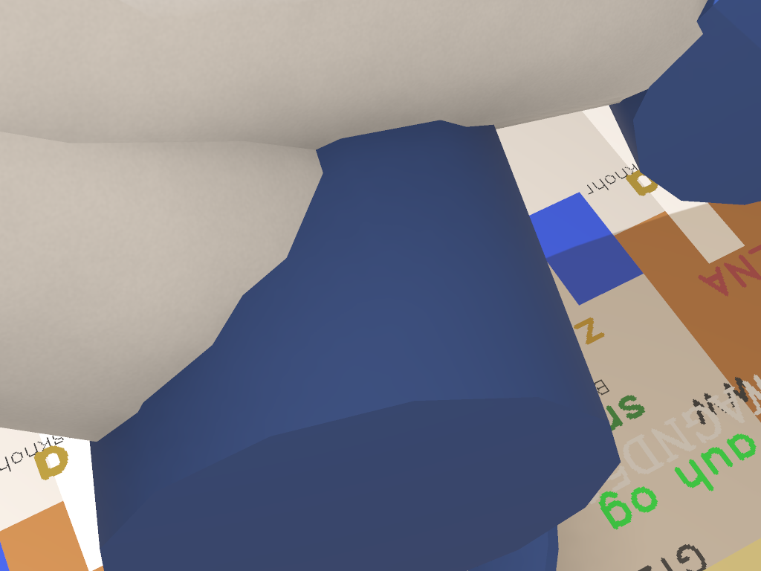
Guess how far point column 441, row 215 is from the lens.
(a) 5.2 cm
(b) 19.8 cm
(c) 10.1 cm
(d) 2.6 cm

b

Say which is more distant from the camera: point column 467, row 528 or point column 731, row 418.
(a) point column 467, row 528
(b) point column 731, row 418

b

Which of point column 387, row 365 and point column 541, row 560 is at the front, depth-wise?
(a) point column 387, row 365
(b) point column 541, row 560

a

